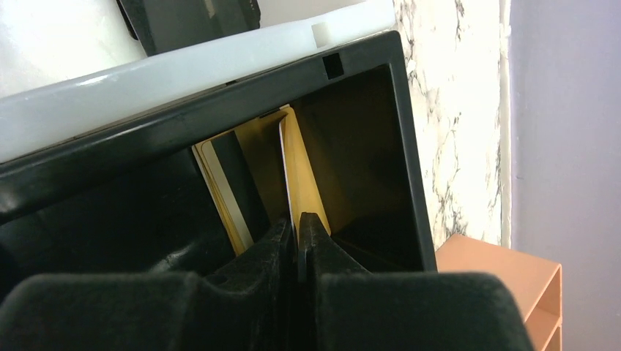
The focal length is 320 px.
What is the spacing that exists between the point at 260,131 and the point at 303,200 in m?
0.048

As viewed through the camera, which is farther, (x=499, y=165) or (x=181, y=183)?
(x=499, y=165)

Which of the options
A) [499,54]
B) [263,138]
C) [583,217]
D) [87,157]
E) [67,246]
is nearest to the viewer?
[87,157]

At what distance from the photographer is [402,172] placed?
130 mm

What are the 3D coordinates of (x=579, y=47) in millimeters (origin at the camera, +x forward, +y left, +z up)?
(299, -254, 124)

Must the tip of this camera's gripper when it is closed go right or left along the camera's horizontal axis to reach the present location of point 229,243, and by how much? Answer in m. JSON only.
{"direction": "left", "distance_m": 0.038}

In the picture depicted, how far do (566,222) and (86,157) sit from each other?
453 millimetres

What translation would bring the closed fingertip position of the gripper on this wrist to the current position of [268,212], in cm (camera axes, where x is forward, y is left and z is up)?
(2.2, 1.7, 0.0)

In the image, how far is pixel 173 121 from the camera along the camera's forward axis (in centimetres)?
7.2

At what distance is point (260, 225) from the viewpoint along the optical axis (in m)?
0.171

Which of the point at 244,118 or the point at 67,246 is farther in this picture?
the point at 67,246

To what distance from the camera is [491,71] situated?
0.316 meters

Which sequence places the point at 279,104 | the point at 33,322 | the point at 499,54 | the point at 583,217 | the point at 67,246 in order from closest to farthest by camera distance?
the point at 33,322 → the point at 279,104 → the point at 67,246 → the point at 499,54 → the point at 583,217

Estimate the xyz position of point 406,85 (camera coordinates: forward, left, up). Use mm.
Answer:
(119, -35, 35)

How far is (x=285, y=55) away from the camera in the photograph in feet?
0.286

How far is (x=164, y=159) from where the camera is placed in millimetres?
143

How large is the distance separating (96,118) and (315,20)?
2.48 inches

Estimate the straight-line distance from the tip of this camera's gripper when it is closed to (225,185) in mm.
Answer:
39

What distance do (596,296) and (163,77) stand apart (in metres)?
0.490

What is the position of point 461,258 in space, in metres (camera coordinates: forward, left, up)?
(0.283, -0.134, -0.073)

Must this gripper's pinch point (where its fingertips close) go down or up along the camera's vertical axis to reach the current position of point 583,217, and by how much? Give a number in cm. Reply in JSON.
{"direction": "down", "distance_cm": 2.6}

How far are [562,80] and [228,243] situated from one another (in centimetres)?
36.0

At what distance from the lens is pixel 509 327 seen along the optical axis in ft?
0.099

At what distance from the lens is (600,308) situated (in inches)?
14.31

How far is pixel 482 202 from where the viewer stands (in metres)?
0.345

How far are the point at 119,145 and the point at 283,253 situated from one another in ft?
0.182

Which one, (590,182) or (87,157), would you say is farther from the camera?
(590,182)
